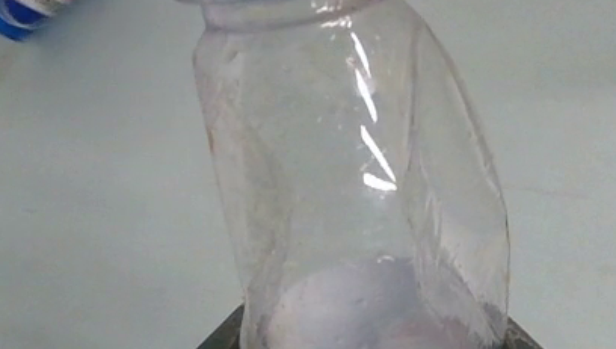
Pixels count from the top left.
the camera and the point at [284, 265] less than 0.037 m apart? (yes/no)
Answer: No
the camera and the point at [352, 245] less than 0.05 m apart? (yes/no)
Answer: No
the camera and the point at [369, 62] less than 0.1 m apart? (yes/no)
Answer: Yes
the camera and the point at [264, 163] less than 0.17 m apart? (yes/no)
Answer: Yes
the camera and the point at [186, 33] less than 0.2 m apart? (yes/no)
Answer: No
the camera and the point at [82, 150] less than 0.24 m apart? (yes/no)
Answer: No
